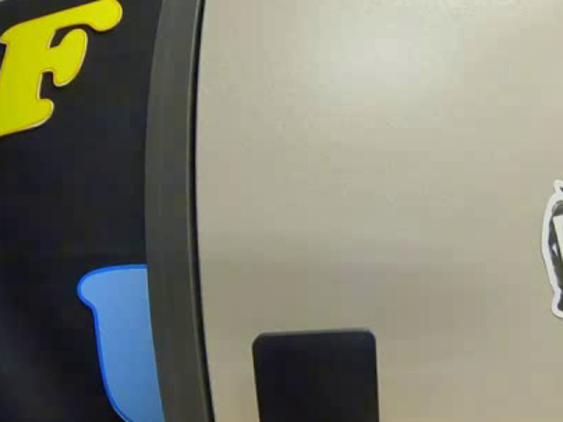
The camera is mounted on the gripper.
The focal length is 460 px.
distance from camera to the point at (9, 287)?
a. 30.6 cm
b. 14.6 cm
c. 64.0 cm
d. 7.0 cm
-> c
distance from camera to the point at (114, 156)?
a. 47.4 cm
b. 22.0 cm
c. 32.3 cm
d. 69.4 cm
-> d
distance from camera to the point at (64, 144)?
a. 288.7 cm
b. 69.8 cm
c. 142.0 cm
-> b
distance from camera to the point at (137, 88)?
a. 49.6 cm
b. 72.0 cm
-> b
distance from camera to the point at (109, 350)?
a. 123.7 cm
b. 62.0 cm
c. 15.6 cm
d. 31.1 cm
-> b
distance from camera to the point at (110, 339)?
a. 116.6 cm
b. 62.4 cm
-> b
